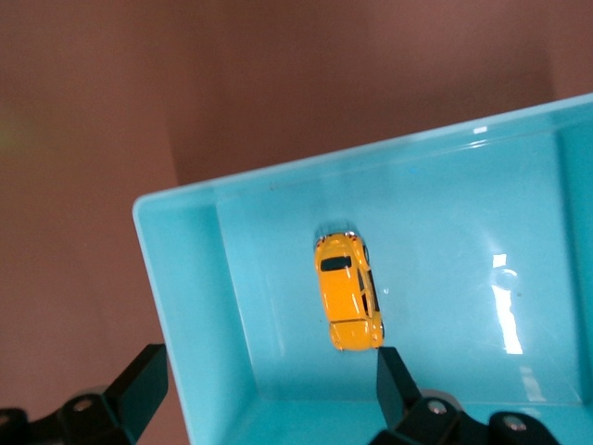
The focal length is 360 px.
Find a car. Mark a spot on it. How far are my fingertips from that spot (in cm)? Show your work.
Where the fingertips would meet: at (275, 354), depth ≈ 16.4 cm
Car: at (349, 291), depth ≈ 29.8 cm
Forward = object depth − fingertip depth = 29.8 − 16.4 = 13.4 cm
Right of the fingertips ≈ 5.3 cm
Down from the fingertips ≈ -0.4 cm
Distance = √(forward² + right² + down²) = √(13.4² + 5.3² + (-0.4)²) = 14.4 cm
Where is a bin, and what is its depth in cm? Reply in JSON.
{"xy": [176, 297], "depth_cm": 29.1}
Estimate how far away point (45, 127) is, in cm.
41.4
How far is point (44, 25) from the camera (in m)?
0.389
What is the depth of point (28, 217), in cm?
44.7
